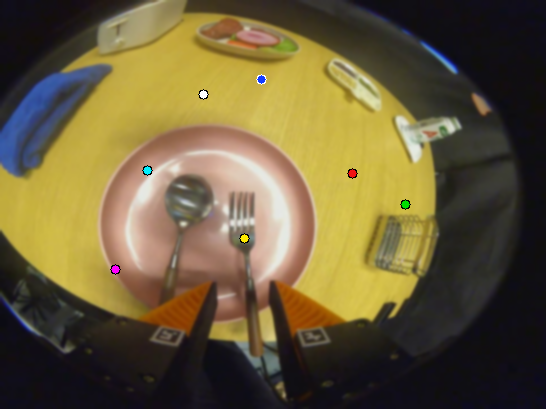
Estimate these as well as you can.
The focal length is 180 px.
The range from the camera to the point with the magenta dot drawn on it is 4 in.
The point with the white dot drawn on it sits 6 in from the camera.
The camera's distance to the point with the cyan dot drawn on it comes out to 5 in.
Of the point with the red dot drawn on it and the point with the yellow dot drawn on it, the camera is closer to the point with the yellow dot drawn on it.
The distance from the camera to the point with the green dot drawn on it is 13 in.
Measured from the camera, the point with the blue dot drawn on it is 8 in away.
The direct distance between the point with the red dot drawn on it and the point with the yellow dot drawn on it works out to 7 in.
